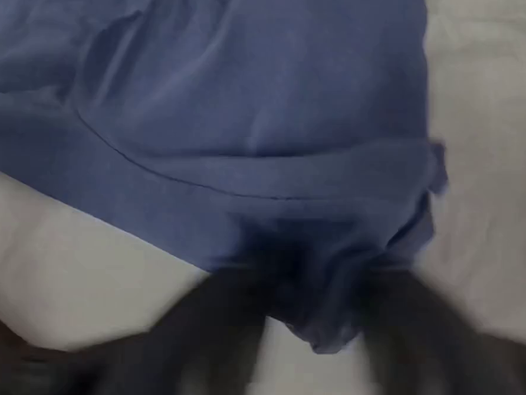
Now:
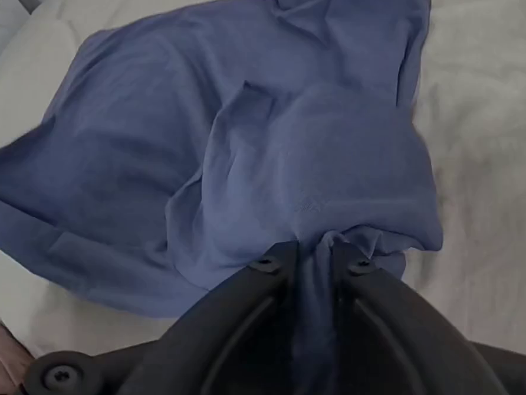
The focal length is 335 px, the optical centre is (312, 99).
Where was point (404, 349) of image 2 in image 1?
on the gripper
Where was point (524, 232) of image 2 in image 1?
[508, 149]
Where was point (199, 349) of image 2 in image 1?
on the gripper
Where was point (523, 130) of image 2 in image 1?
[523, 23]
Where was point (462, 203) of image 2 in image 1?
[429, 89]
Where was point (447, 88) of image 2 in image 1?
out of view
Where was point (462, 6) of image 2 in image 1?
out of view
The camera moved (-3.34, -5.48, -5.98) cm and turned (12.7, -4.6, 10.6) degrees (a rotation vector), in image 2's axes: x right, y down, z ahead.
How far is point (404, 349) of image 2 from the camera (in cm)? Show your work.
In image 1: it moves with the camera, so can't triangulate
Estimated depth ~ 5.3 cm
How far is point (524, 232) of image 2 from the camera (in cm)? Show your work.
In image 1: (508, 149)
Lens distortion: too large to triangulate
Estimated depth ~ 18.7 cm
